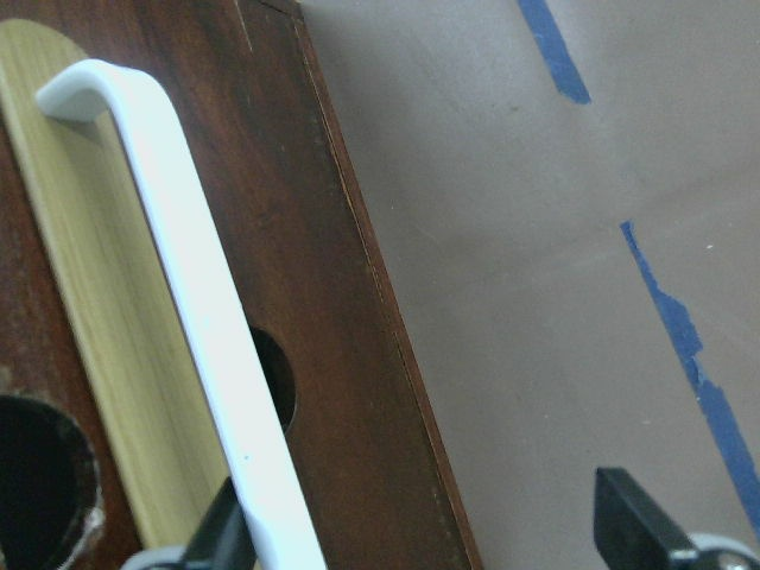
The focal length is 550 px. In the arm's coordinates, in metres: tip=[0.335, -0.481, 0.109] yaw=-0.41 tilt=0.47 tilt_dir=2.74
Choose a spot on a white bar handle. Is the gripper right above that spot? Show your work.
White bar handle: at (93, 86)
Going straight down, the gripper lands at: (516, 387)
Error right in the picture ≈ -0.068 m
Error up in the picture ≈ 0.112 m
Picture right, in the arm's axes = (cos(yaw), sin(yaw)) = (cos(-0.41), sin(-0.41)) = (0.917, -0.399)
Picture up, in the arm's axes = (-sin(yaw), cos(yaw)) = (0.399, 0.917)
Move = error right × picture right + error up × picture up = -0.068 × (0.917, -0.399) + 0.112 × (0.399, 0.917) = (-0.018, 0.130) m
New position = tip + move = (0.335, -0.481) + (-0.018, 0.130) = (0.317, -0.351) m
Length of the move = √((-0.018)² + 0.130²) = 0.131 m
Lined up (within 0.02 m)? 0.131 ≥ 0.02, so no
